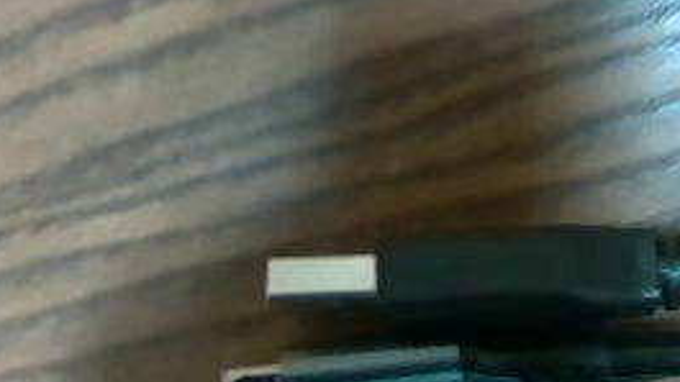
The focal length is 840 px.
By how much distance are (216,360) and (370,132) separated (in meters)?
0.035

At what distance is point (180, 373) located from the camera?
0.359ft

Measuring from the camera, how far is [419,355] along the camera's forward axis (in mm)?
96

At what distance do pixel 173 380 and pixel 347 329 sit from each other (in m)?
0.024

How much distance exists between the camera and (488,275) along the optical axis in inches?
3.44

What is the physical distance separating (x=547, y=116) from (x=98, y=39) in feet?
0.181

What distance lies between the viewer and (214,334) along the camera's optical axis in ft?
0.354

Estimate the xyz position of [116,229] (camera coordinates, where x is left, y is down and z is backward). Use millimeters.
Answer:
(27, 5, -108)

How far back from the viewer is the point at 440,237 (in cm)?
9.9

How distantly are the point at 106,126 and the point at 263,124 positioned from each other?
0.065ft

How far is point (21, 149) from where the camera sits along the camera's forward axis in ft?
0.358

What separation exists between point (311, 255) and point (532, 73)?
34 mm

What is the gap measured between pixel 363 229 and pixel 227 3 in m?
0.031

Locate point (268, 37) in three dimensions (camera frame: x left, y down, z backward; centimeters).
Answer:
(0.8, -1.8, -10.0)

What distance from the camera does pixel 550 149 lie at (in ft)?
0.312

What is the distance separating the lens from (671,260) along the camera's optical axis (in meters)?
0.092

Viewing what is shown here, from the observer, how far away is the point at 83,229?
0.359 ft

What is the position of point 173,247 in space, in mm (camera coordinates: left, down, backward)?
(20, 7, -107)
